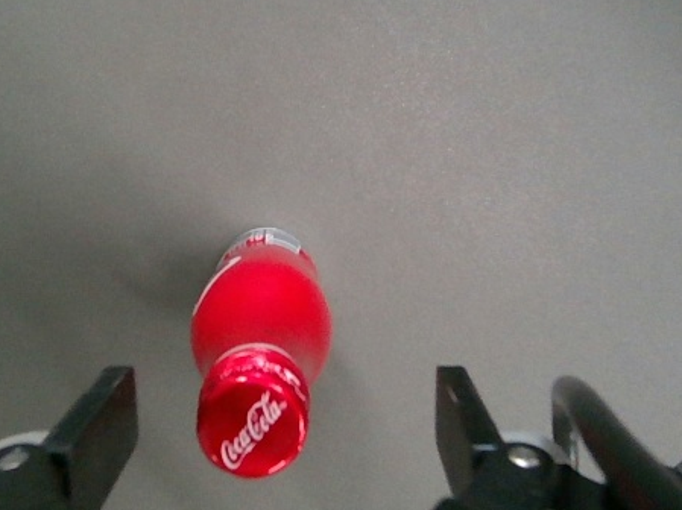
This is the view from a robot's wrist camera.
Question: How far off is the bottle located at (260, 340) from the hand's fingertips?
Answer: 0.5 in

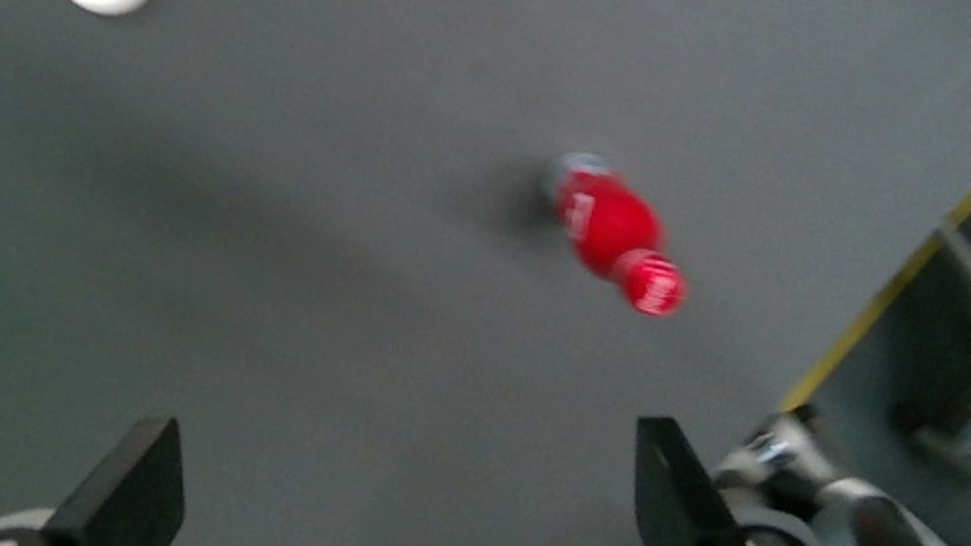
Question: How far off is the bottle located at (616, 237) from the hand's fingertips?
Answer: 10.7 in

